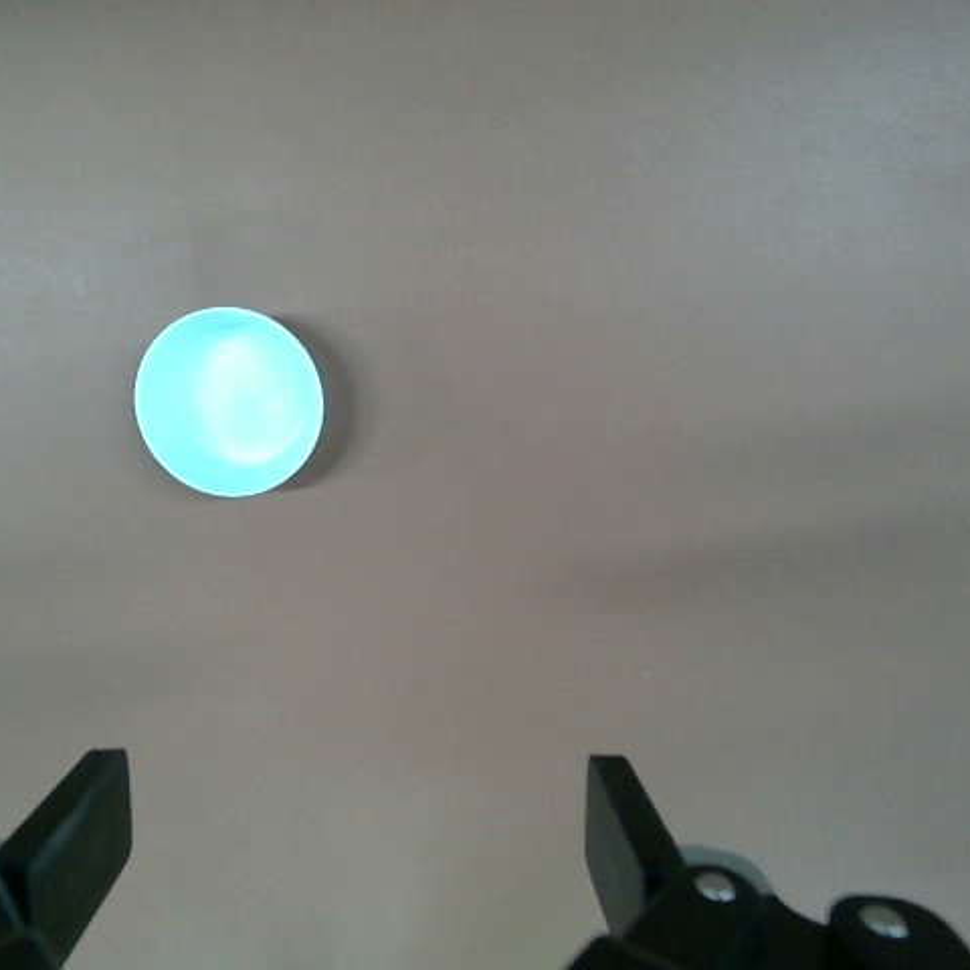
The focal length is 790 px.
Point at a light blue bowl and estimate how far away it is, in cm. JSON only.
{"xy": [225, 389], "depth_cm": 52.9}
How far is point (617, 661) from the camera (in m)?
0.56
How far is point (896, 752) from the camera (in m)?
0.57
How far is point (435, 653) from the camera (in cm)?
56.8
